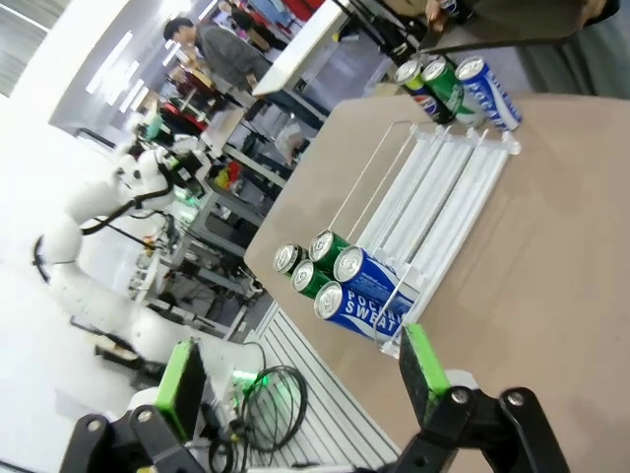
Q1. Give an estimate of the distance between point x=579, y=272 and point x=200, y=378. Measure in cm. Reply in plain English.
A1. The 3D distance between point x=579, y=272 and point x=200, y=378 comes to 41.5 cm.

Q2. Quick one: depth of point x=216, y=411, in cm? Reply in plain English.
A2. Looking through the camera, point x=216, y=411 is about 104.0 cm away.

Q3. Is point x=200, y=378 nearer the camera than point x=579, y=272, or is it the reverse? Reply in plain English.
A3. Looking at point x=200, y=378 and point x=579, y=272, what sits nearer the lens is point x=200, y=378.

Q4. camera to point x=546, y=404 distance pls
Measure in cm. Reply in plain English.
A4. From the lens, point x=546, y=404 is about 30.7 cm away.

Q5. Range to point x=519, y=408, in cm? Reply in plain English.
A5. The camera's distance to point x=519, y=408 comes out to 8.9 cm.

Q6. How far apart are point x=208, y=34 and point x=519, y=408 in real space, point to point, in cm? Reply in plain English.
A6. The 3D distance between point x=208, y=34 and point x=519, y=408 comes to 267.3 cm.

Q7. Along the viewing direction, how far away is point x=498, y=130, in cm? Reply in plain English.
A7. The distance from the camera to point x=498, y=130 is 53.1 cm.

